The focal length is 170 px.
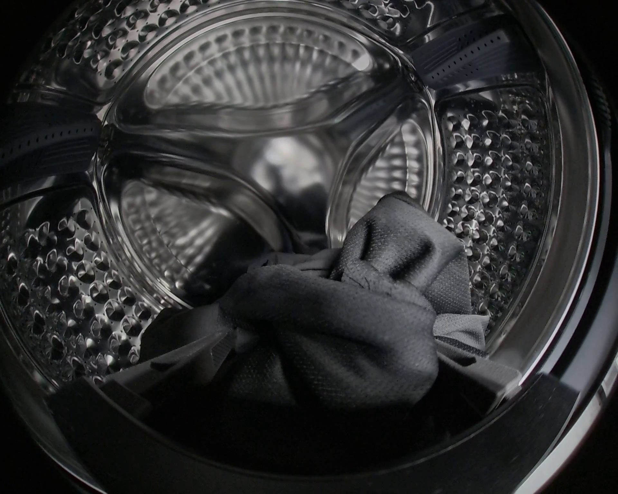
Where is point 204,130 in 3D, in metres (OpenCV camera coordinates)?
(-0.100, -0.112, 0.124)

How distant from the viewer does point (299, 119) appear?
135mm

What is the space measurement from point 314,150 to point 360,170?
0.057 m

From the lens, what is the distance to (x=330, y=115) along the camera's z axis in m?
0.139

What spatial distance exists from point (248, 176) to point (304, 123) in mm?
74

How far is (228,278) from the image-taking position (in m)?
0.201

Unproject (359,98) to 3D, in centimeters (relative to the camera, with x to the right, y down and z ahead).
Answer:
(5.6, -16.2, 14.0)

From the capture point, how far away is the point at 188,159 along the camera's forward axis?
0.133 metres

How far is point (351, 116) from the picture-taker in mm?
145

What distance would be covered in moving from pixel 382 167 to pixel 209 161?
0.643 feet

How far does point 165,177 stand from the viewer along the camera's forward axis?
0.441 ft

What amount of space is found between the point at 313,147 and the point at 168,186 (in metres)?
0.157

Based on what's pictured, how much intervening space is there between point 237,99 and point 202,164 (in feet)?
0.239

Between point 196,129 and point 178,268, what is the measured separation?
0.166m

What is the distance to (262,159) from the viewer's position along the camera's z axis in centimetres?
14.4

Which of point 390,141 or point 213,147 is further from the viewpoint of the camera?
point 390,141

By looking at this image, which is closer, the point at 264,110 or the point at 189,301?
the point at 264,110

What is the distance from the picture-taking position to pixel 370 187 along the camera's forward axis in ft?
0.612

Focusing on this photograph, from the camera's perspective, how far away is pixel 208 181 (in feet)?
0.485

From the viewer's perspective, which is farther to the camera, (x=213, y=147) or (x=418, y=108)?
(x=418, y=108)

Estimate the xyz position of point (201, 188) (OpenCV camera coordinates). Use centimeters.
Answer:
(-11.1, -6.0, 15.0)
